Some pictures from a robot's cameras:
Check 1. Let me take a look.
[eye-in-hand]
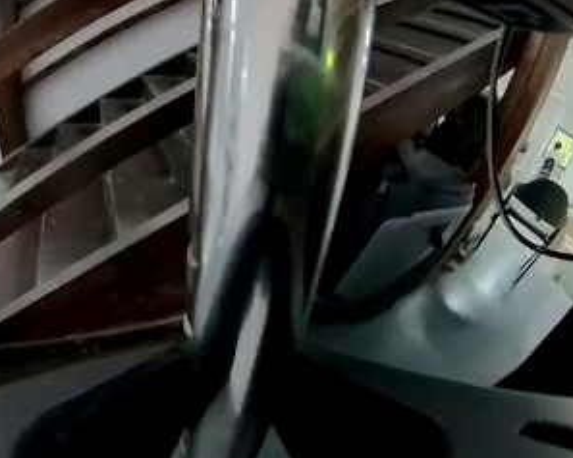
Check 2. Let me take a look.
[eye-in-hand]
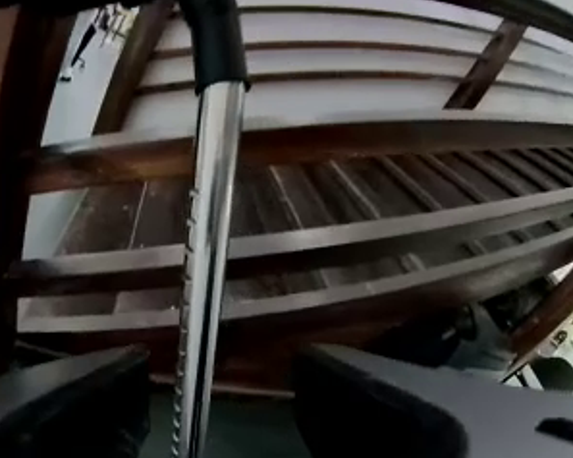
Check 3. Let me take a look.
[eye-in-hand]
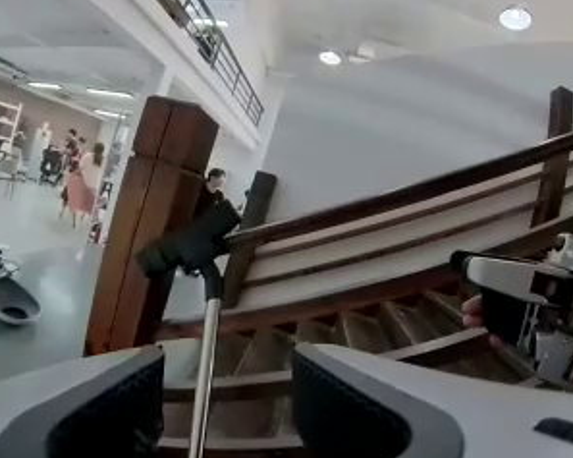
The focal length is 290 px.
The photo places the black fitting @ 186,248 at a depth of 0.60 m.
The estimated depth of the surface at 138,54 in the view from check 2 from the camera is 1.19 m.
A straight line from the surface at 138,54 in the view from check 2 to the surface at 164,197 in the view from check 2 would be 0.79 m long.
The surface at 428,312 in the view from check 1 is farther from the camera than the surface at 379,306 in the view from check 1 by 0.30 m.
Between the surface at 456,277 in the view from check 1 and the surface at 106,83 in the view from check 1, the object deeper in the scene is the surface at 456,277 in the view from check 1.
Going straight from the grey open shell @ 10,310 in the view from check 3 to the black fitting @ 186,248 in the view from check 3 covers 1.64 m.
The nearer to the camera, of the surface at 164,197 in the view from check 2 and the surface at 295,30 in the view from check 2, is the surface at 164,197 in the view from check 2.
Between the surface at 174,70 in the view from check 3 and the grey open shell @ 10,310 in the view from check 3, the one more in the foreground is the grey open shell @ 10,310 in the view from check 3.
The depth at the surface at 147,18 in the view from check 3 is 2.36 m.
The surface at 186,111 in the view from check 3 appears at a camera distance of 0.60 m.
